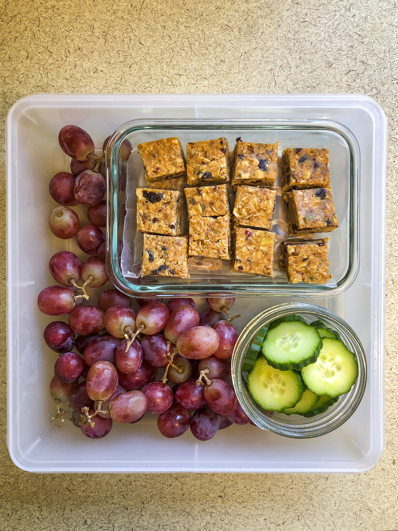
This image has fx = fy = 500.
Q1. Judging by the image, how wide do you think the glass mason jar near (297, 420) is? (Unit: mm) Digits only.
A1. 91

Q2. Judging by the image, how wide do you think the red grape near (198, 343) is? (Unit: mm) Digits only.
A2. 22

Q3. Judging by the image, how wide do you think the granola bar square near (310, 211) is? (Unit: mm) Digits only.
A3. 33

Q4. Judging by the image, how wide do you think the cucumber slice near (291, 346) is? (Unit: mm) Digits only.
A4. 38

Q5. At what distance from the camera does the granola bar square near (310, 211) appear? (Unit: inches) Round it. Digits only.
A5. 13

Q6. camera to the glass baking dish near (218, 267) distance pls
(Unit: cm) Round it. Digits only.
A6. 36

